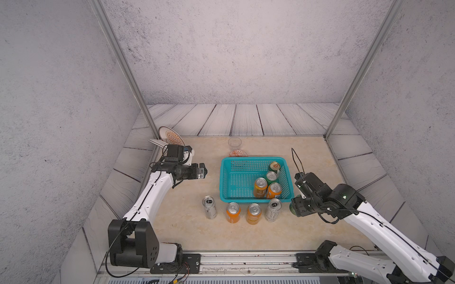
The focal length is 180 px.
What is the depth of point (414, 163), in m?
0.671
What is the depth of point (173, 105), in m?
1.088
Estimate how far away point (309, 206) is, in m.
0.592
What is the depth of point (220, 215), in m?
0.880
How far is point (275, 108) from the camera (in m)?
1.101
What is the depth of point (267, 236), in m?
0.818
